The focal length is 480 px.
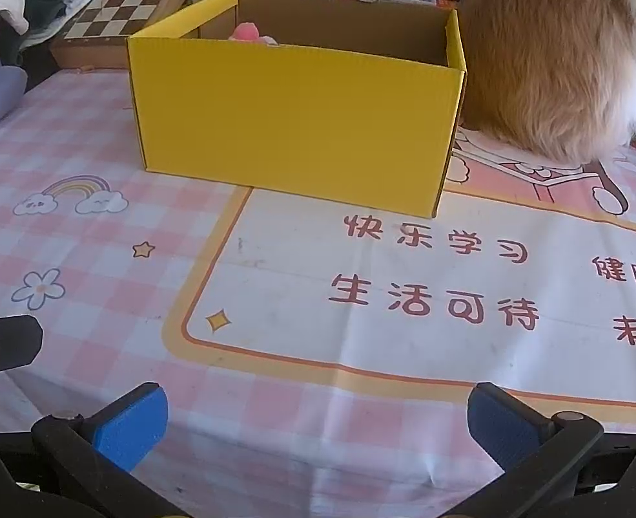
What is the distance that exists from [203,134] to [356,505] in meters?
0.27

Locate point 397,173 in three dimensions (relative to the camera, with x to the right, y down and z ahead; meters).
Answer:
(0.056, -0.060, 0.333)

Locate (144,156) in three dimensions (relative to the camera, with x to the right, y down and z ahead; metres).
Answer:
(-0.142, -0.085, 0.373)

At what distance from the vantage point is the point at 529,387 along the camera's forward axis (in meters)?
0.25

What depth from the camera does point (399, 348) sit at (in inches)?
10.43

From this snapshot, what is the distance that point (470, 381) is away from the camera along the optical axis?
250 mm

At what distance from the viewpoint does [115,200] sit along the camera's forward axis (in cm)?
35.4

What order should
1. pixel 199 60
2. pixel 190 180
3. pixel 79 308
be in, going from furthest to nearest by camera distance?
pixel 190 180 > pixel 199 60 > pixel 79 308

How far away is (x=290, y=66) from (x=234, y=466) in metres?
0.24

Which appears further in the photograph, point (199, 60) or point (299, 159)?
point (299, 159)

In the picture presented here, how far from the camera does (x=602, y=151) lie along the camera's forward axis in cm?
42.8

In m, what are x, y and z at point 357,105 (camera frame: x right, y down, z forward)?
(0.026, -0.101, 0.306)

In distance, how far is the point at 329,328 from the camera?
273 millimetres

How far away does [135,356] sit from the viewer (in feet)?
0.82

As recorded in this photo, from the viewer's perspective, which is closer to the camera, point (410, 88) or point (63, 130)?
point (410, 88)

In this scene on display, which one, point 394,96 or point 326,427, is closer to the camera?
point 326,427

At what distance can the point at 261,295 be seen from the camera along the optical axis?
28.9cm

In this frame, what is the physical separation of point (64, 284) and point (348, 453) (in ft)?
0.68

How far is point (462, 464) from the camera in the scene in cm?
21.3

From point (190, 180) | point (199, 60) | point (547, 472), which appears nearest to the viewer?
point (547, 472)

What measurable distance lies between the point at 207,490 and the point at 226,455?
0.03 m

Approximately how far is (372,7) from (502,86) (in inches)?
6.00

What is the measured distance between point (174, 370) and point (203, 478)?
0.06 m
